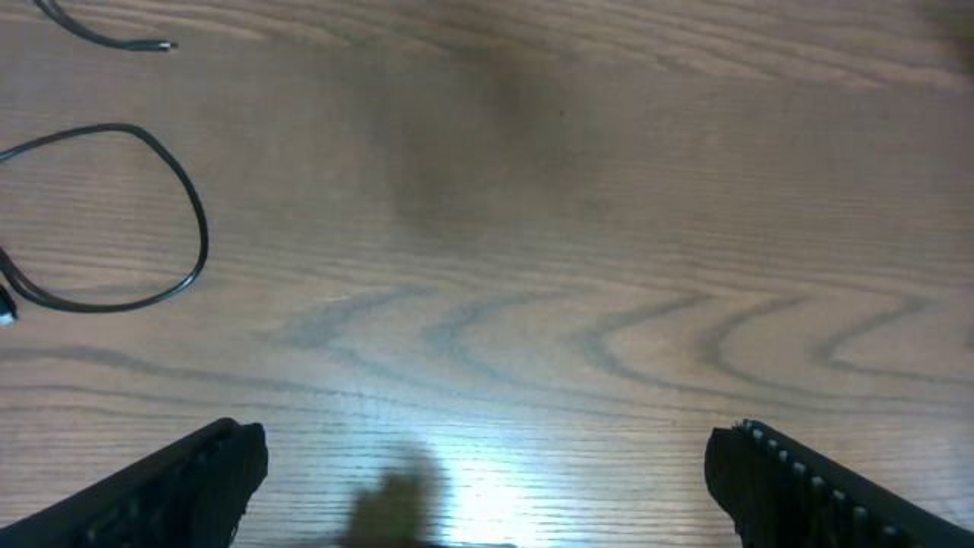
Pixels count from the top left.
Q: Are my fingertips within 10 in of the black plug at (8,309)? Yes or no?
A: No
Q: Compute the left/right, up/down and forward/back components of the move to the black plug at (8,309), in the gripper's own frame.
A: Left: 12.8 in, down: 3.7 in and forward: 8.4 in
